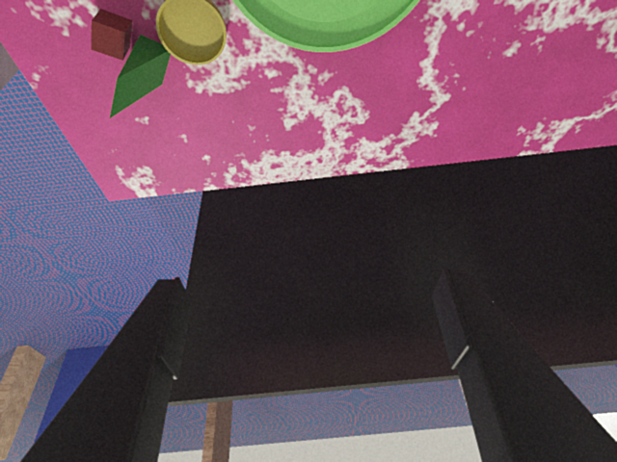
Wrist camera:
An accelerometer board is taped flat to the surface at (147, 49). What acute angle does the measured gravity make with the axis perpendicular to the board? 90 degrees
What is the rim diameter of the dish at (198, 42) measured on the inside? 5.6 cm
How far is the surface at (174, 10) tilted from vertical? 90 degrees
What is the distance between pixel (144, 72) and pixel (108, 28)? 4.2 cm
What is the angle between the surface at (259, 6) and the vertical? 69 degrees
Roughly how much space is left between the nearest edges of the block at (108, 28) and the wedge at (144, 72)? 0.6 cm
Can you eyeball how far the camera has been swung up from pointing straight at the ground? 49 degrees
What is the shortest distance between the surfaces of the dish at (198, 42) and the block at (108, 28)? 2.3 cm
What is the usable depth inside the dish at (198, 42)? 1.0 cm
